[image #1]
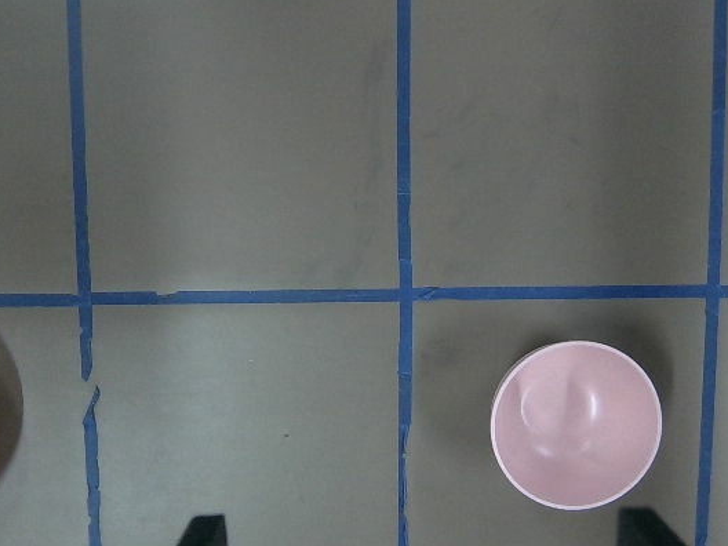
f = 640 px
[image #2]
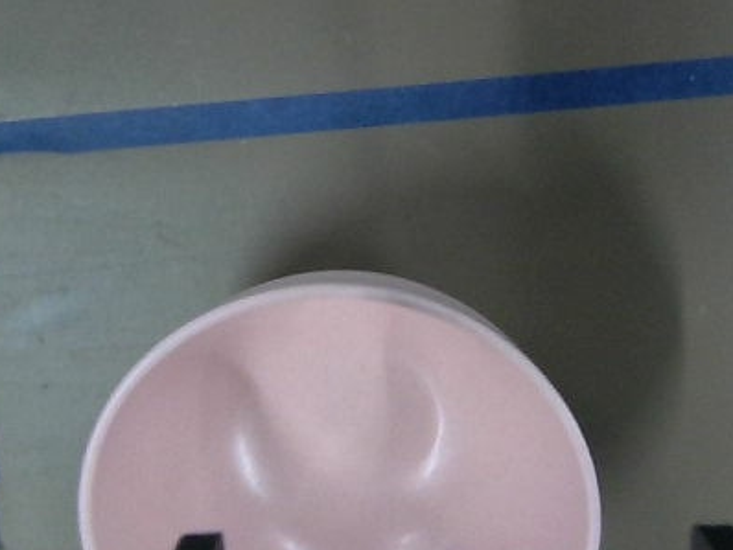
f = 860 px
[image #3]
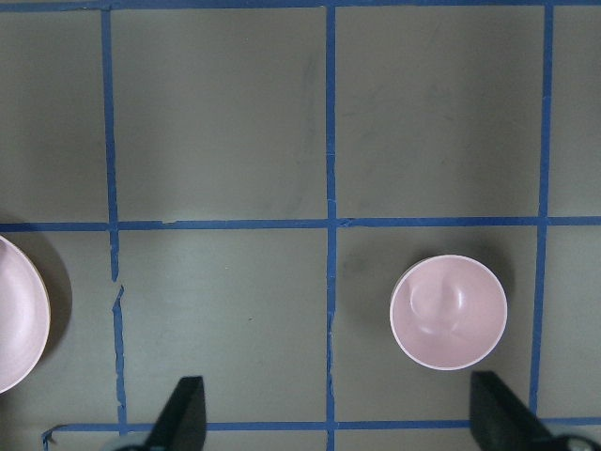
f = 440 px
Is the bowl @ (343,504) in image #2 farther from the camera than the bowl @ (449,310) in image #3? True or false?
False
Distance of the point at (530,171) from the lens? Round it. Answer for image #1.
48cm
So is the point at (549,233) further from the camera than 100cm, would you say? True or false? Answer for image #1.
False
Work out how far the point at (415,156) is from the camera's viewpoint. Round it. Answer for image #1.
48cm
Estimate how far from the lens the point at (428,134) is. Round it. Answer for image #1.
48cm
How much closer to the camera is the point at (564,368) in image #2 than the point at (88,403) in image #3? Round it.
26cm
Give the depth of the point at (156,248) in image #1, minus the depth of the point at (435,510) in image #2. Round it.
23cm
